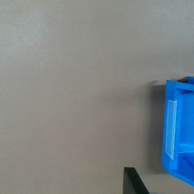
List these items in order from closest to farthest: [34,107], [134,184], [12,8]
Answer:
[134,184] < [12,8] < [34,107]

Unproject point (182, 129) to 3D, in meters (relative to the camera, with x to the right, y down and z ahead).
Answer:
(0.234, 0.090, 0.631)

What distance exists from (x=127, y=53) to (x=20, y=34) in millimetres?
277

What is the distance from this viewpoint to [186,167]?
0.59 m

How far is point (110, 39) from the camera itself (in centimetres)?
56.0

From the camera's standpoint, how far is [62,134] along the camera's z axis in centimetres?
61.1

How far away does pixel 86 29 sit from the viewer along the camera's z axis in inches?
21.67

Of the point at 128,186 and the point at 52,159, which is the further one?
the point at 52,159

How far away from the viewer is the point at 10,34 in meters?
0.54

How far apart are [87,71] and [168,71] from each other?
0.683 ft

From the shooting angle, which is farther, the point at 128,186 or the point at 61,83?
the point at 61,83

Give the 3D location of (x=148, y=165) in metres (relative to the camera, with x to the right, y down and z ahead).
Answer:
(0.147, 0.198, 0.647)

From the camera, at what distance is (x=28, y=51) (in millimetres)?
554

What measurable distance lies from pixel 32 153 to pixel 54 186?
12.7 cm

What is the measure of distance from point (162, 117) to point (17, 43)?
0.43 metres

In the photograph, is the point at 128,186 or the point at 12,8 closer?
the point at 128,186

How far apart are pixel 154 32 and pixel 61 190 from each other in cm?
52.0

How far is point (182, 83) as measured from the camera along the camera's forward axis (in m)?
0.52

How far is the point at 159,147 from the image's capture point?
63.6 cm

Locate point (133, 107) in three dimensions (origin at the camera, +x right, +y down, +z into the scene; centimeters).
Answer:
(9.6, 2.8, 60.4)

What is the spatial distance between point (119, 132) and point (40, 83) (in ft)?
0.84

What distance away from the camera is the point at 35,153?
0.62 meters

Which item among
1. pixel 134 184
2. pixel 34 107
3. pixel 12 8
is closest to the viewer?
pixel 134 184
